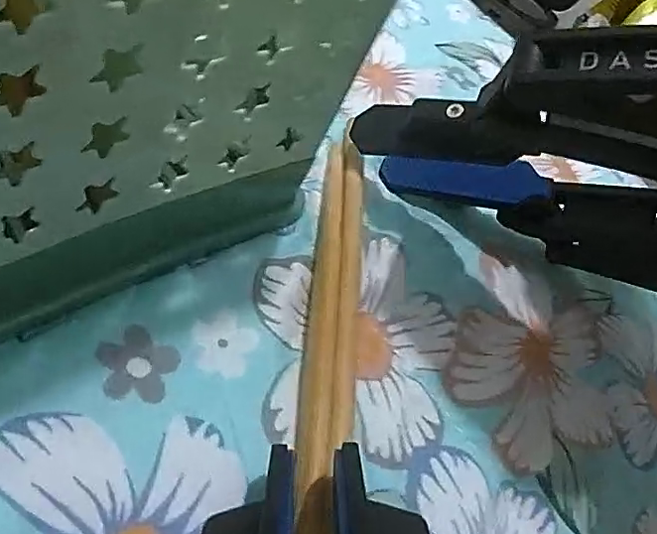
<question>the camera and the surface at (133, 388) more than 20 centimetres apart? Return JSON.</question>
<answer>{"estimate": false}</answer>
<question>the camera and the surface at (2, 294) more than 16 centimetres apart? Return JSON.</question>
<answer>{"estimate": false}</answer>
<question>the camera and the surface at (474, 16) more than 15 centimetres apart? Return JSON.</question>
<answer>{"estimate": true}</answer>
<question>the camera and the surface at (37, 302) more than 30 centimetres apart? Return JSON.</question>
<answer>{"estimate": false}</answer>
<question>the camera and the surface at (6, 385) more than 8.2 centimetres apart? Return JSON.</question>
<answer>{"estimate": true}</answer>
